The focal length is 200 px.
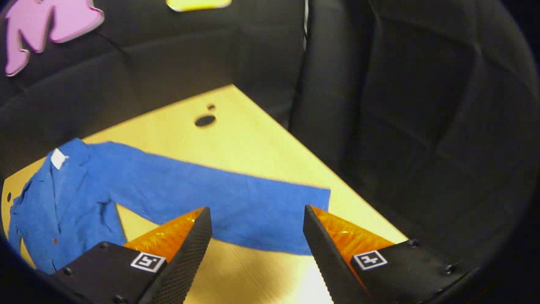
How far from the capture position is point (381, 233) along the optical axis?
0.24 meters

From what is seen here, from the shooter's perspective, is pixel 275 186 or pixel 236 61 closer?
pixel 275 186

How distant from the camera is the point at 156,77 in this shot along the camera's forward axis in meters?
0.42

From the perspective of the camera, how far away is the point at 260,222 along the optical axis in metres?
0.27

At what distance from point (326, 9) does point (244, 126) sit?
1.654 feet

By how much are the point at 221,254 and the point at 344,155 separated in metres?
0.67

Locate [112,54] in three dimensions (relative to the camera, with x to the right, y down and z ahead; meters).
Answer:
(-0.377, -0.255, 0.296)

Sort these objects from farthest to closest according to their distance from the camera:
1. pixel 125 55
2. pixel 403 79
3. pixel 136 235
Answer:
pixel 403 79 → pixel 125 55 → pixel 136 235

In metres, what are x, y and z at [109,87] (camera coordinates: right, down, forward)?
(-0.418, -0.178, 0.354)

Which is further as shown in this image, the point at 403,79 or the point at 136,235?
the point at 403,79

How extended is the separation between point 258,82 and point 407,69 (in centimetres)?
49.0

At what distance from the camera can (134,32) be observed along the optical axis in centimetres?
28.9

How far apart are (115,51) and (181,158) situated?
34.7 cm

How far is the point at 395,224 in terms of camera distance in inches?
26.56

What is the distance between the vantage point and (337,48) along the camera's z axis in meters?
0.52

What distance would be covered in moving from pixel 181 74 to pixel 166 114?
13.6 cm

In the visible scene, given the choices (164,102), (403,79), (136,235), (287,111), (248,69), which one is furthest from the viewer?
(287,111)

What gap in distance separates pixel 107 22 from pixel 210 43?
29.7 cm

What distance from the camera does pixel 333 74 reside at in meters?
0.59

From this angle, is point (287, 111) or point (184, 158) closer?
point (184, 158)

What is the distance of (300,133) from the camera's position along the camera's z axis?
2.727 ft

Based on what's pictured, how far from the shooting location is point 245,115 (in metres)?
0.47

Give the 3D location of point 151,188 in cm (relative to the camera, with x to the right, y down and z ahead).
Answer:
(-20.7, 7.9, 29.6)
